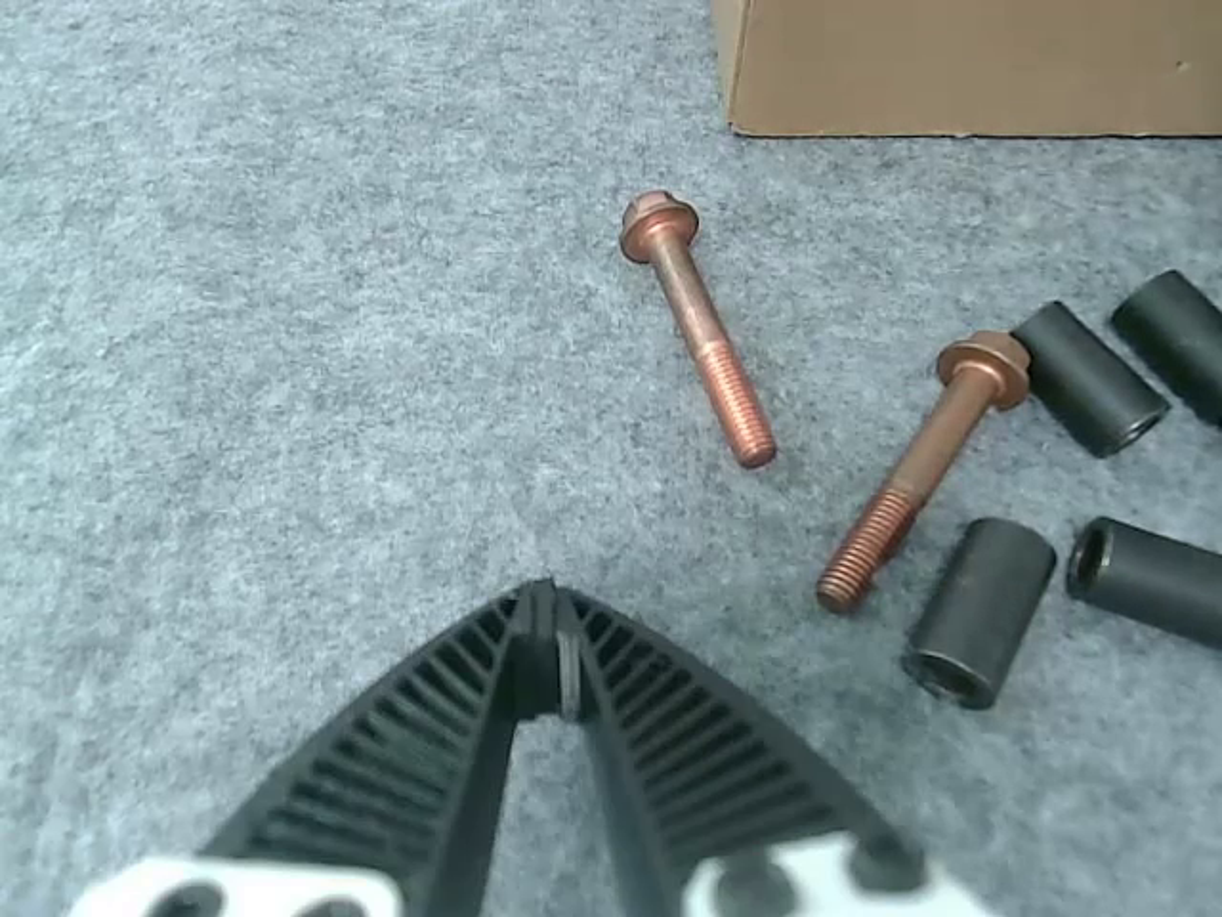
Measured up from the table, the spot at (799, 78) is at 1.9 cm.
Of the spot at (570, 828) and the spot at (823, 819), the spot at (570, 828) is lower.
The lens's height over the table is 17.0 cm.
